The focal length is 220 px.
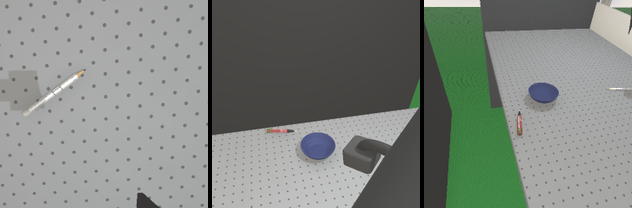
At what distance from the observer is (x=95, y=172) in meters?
0.373

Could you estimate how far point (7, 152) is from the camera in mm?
335

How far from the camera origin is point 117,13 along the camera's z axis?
0.343 metres

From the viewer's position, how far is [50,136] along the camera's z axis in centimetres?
34.7

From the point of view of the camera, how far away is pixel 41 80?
0.331 m

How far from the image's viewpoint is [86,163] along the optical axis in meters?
0.367
